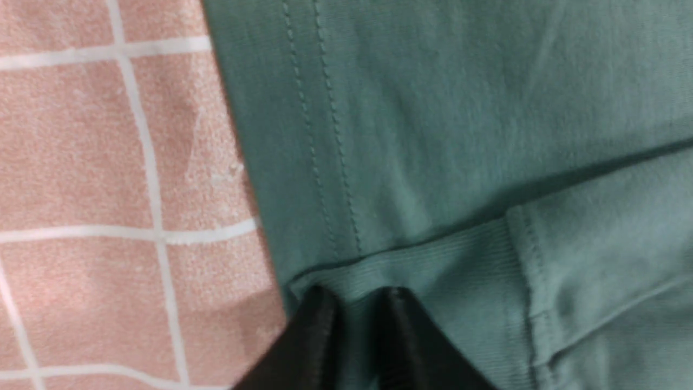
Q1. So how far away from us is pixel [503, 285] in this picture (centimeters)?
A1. about 11.1 cm

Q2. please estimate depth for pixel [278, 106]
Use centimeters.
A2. about 10.2 cm

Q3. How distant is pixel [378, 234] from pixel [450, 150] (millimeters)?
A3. about 25 mm

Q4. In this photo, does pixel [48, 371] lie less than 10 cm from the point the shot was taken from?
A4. no

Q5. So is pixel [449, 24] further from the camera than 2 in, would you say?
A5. yes

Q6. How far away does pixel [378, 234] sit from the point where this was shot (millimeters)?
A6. about 112 mm

